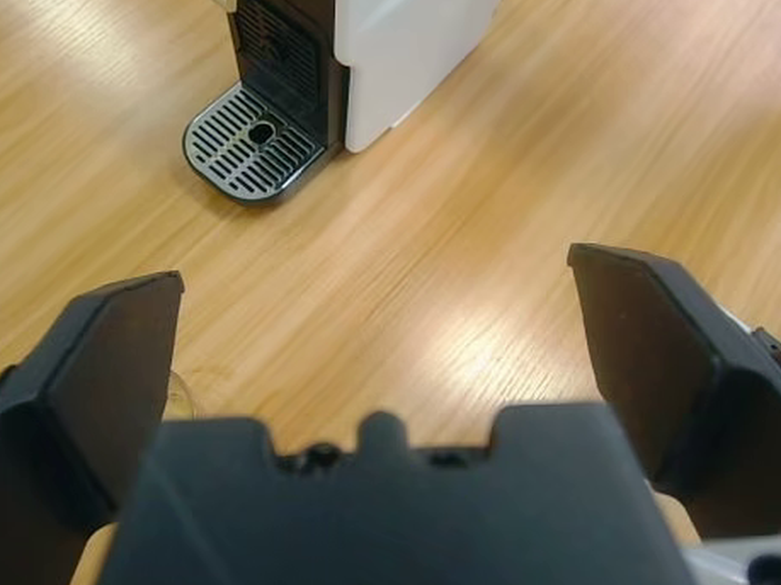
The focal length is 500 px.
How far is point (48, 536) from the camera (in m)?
0.078
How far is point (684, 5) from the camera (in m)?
0.475
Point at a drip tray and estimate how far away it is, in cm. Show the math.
Location: (244, 148)
Edges: (202, 114), (293, 185)
Apparent span = sqrt((293 - 202)^2 + (185 - 114)^2) = 115 px
True span: about 8.3 cm
Distance = focal length * true span / apparent span = 500 * 8.3 / 115 = 36.1 cm
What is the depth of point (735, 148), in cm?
43.1
